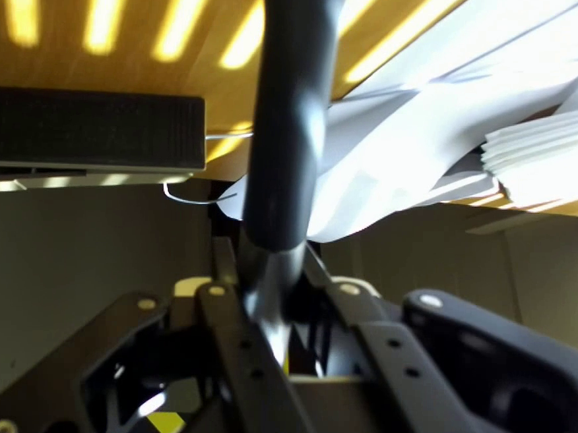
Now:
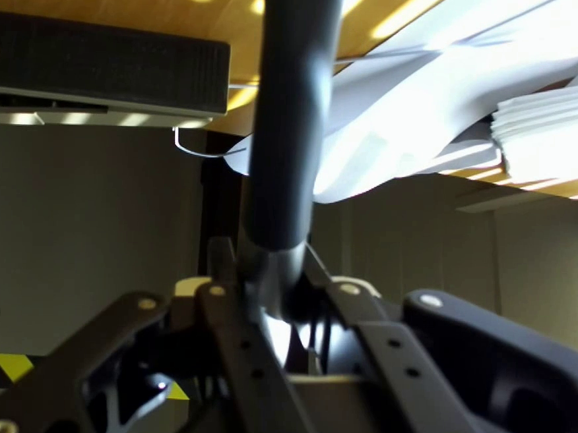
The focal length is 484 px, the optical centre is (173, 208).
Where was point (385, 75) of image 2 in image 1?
[365, 116]
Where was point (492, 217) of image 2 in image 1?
[504, 237]
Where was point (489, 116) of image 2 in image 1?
[478, 149]
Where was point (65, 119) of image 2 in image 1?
[47, 183]
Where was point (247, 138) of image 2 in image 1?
[239, 180]
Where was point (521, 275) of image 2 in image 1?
[541, 296]
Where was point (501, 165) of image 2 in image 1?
[500, 192]
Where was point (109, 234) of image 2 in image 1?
[119, 275]
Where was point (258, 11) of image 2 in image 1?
[226, 66]
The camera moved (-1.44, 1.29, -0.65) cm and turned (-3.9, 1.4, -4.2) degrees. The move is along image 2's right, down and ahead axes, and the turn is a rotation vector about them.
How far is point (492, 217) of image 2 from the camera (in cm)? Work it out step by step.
In image 1: (504, 237)
Lens distortion: small
Corrected for the turn = (504, 237) rotated by (3.9, -1.4, 4.2) degrees = (484, 227)
Disparity in y = 227 − 217 = 10 px
Pixels from centre = 227 − 208 = 19 px
Depth = (focal length × move down − pixels from centre × move ahead) ÷ disparity = (484 × 1.29 − 19 × (-0.65)) ÷ 10 = (624.36 − (-12.35)) ÷ 10 = 636.71 ÷ 10 = 63.7 cm
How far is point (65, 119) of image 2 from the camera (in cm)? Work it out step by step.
In image 1: (47, 183)
Lens distortion: small
Corrected for the turn = (47, 183) rotated by (3.9, -1.4, 4.2) degrees = (37, 140)
Disparity in x = 37 − 65 = -28 px
Pixels from centre = 37 − 173 = -136 px
Depth = (focal length × move right − pixels from centre × move ahead) ÷ disparity = (484 × (-1.44) − (-136) × (-0.65)) ÷ (-28) = (-696.96 − 88.4) ÷ (-28) = -785.36 ÷ (-28) = 28.0 cm
